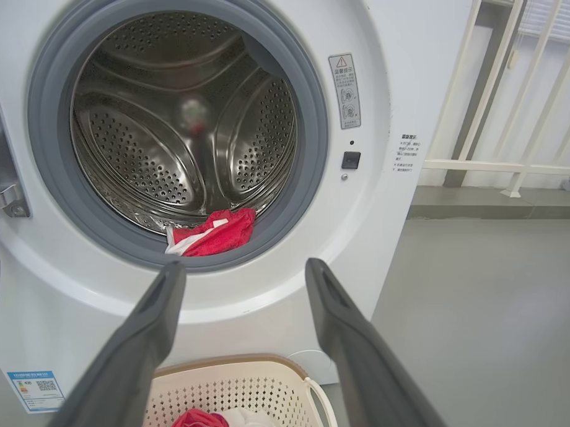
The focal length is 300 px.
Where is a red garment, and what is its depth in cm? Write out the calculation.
Pixel: (228, 236)
Edges: (168, 241), (252, 225)
Size in pixels = √((252 − 168)² + (241 − 225)²) = 86 px
True size ≈ 12.4 cm
Depth = focal length × true size / size in pixels = 300 × 12.4 / 86 = 43.3 cm
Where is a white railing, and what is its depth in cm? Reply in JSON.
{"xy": [564, 125], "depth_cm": 145.8}
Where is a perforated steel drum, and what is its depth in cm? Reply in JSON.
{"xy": [184, 113], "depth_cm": 64.3}
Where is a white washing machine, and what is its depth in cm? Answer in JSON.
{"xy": [157, 112], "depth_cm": 63.6}
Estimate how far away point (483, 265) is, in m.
1.056
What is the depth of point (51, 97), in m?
0.293
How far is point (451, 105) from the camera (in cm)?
139.8
